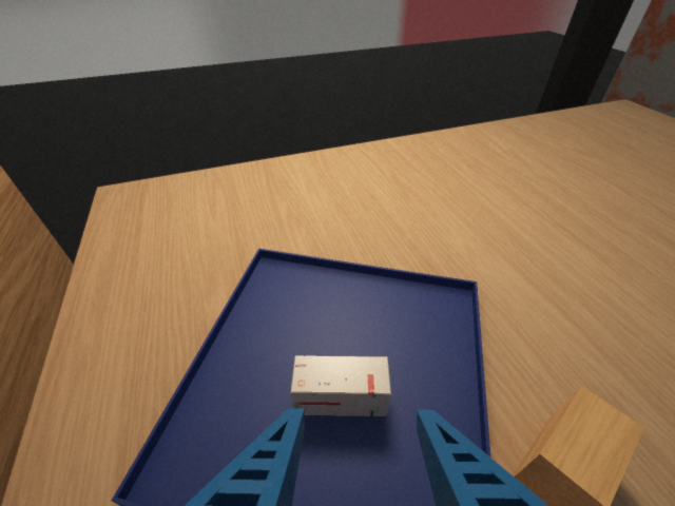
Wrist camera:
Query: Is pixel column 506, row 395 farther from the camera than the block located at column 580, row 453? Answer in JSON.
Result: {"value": true}
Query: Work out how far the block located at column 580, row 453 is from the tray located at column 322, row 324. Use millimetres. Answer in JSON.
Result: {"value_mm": 231}
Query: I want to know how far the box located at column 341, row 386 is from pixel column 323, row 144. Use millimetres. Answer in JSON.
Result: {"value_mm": 2341}
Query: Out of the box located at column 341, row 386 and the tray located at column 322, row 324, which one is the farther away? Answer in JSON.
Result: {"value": "tray"}
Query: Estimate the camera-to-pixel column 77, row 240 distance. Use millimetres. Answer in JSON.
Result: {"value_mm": 1723}
